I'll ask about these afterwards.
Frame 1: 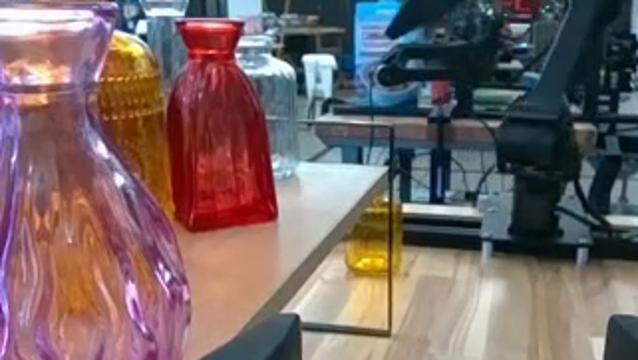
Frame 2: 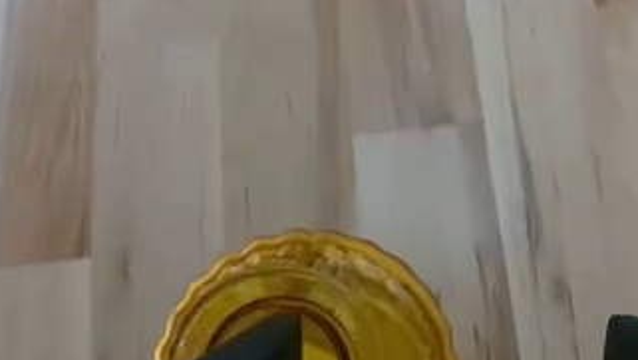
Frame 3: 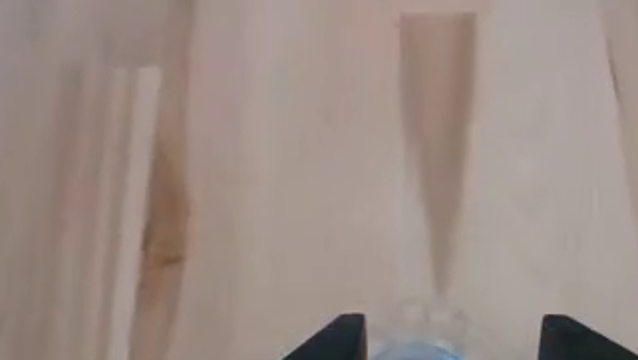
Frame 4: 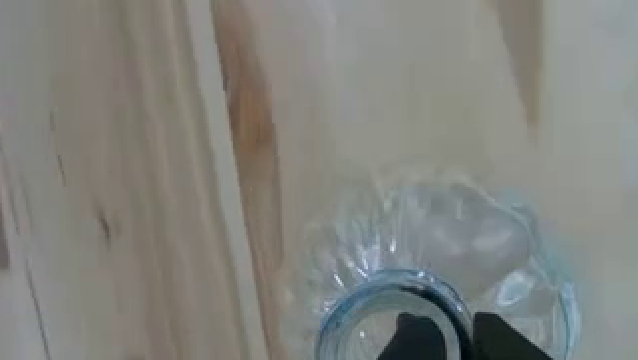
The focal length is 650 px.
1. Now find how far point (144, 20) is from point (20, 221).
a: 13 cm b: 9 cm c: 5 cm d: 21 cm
b
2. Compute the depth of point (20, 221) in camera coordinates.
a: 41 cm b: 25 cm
b
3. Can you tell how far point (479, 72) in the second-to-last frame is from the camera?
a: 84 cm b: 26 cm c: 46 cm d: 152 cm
b
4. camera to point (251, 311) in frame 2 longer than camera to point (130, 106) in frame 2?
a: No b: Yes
a
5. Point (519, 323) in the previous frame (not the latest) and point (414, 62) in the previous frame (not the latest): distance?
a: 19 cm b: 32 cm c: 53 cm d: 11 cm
d
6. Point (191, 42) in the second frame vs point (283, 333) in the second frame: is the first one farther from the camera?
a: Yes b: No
a
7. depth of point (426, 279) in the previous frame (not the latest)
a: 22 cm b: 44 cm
a
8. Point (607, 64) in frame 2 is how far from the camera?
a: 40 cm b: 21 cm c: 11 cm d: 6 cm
b
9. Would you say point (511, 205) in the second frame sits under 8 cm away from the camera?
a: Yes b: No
b
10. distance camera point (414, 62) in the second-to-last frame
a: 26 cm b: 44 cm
a
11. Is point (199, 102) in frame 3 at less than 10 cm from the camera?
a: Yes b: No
b
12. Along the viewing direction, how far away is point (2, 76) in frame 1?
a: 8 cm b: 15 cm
b
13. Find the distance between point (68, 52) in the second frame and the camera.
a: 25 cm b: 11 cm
a
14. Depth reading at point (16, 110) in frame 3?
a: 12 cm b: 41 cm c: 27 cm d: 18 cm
c
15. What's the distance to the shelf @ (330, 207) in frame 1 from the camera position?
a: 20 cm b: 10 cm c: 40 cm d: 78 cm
c
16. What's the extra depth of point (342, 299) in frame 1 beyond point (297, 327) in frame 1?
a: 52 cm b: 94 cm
a
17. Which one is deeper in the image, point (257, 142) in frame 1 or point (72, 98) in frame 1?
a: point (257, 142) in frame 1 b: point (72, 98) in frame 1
a
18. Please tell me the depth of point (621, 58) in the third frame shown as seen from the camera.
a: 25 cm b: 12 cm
a
